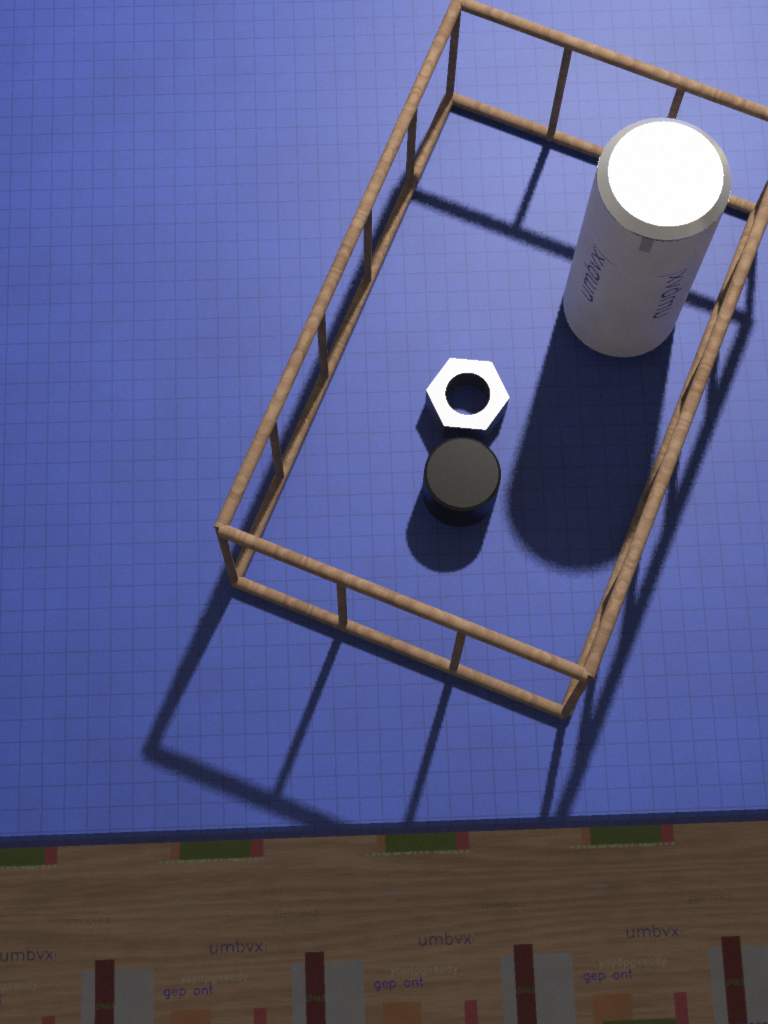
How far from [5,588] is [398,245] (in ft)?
0.784

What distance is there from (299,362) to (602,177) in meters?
0.141

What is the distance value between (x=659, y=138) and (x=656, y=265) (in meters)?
0.050

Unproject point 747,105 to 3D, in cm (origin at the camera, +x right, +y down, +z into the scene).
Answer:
(15.4, -17.2, 76.8)

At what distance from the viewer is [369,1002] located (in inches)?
65.28

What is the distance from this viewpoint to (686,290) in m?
0.774

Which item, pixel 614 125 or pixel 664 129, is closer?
pixel 664 129

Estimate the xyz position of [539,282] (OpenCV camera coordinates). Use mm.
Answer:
(72, -106, 841)

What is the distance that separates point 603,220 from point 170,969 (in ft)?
3.683

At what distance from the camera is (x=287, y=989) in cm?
166.1

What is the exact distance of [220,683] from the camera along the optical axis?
0.786 m

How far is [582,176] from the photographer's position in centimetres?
85.6

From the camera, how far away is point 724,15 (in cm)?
88.1

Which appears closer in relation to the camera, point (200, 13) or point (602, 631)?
point (602, 631)

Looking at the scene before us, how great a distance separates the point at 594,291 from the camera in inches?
30.51

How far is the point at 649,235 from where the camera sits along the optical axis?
70.5 centimetres

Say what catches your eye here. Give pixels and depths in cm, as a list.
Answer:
- nut [477,379]: 81.5 cm
- can [644,234]: 70.5 cm

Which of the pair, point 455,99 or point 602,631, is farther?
point 455,99
